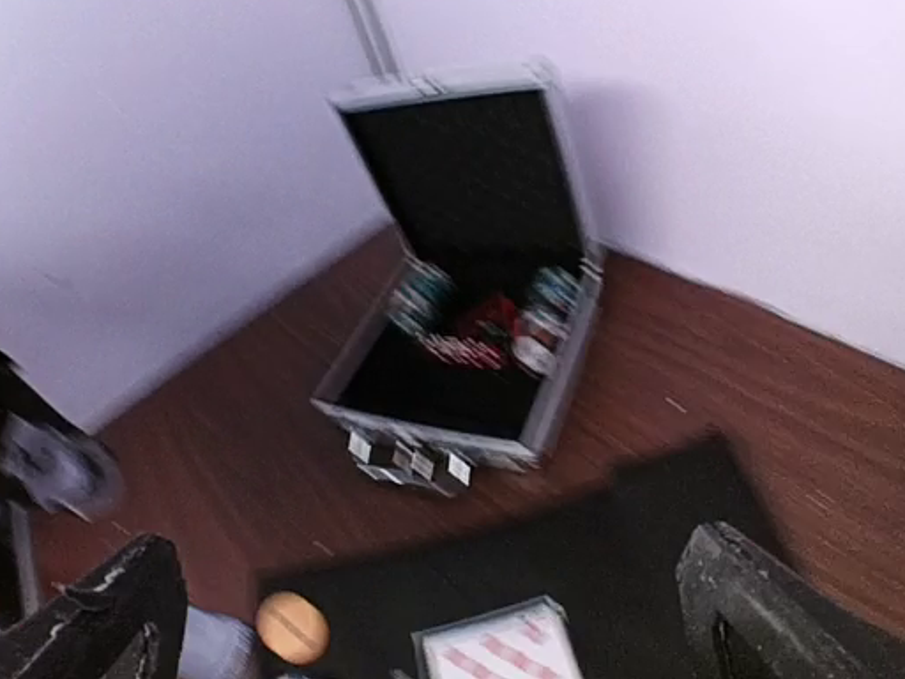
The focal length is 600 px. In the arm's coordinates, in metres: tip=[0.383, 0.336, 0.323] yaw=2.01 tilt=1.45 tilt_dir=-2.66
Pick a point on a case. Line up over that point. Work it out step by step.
Case: pixel (469, 158)
Where the gripper would land: below the picture
Gap right in the picture ≈ 0.001 m
Gap up in the picture ≈ 0.434 m
Picture right, in the arm's axes = (cos(yaw), sin(yaw)) = (cos(2.01), sin(2.01)) = (-0.425, 0.905)
Picture up, in the arm's axes = (-sin(yaw), cos(yaw)) = (-0.905, -0.425)
Move = gap right × picture right + gap up × picture up = 0.001 × (-0.425, 0.905) + 0.434 × (-0.905, -0.425) = (-0.393, -0.184) m
New position = tip + move = (0.383, 0.336) + (-0.393, -0.184) = (-0.010, 0.152) m
Length of the move = √((-0.393)² + (-0.184)²) = 0.434 m
Already lined up (within 0.02 m)? 0.434 ≥ 0.02, so no
